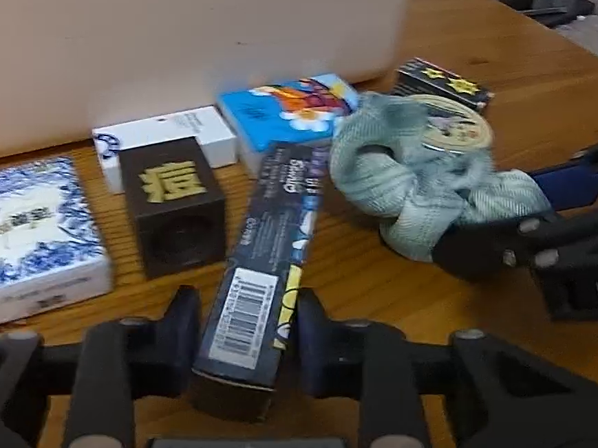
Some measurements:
<question>Suppose the dark cube box at <171, 189> gets flicked horizontally so it crosses the whole picture before leaving. Does it go left or right?
(A) left
(B) right</question>
<answer>B</answer>
<question>In standard image coordinates, is the x value of the small starred box at <38, 251> greater than half the image width?
(A) yes
(B) no</question>
<answer>B</answer>
<question>Is a right pan the correct fix for the beige plastic bin at <49, 9> being off-centre?
(A) no
(B) yes</question>
<answer>A</answer>
